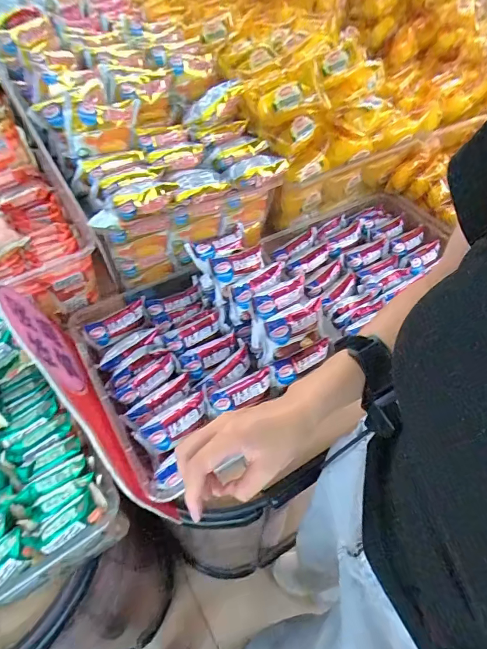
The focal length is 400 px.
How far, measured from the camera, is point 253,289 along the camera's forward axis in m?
0.558

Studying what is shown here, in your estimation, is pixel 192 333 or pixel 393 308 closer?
pixel 393 308

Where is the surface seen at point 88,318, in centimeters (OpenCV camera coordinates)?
(-23.5, -0.9, 60.7)

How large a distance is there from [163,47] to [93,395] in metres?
0.523

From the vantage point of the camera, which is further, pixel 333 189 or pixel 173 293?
pixel 333 189

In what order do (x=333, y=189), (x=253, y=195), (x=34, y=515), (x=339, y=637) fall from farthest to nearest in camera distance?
(x=333, y=189) > (x=253, y=195) > (x=339, y=637) > (x=34, y=515)

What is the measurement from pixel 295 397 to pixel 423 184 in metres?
0.577

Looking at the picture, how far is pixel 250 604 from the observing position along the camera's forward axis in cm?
107.1

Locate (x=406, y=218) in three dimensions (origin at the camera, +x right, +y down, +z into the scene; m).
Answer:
(0.310, -0.201, 0.759)

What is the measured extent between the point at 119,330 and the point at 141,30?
18.51 inches

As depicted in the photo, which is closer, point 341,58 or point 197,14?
point 341,58

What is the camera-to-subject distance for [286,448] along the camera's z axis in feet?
1.094

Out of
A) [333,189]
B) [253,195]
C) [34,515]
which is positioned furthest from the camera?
[333,189]

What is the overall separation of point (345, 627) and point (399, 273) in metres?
0.494

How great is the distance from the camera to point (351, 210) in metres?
0.765

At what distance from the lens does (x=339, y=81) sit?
0.655m

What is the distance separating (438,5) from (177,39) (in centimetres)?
64.0

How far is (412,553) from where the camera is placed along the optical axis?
1.121ft

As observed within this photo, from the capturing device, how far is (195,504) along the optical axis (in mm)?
314

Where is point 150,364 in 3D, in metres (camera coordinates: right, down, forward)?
(-0.125, 0.053, 0.538)

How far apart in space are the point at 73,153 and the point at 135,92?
138 mm

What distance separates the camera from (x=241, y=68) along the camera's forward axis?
0.626m

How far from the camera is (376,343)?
385 mm
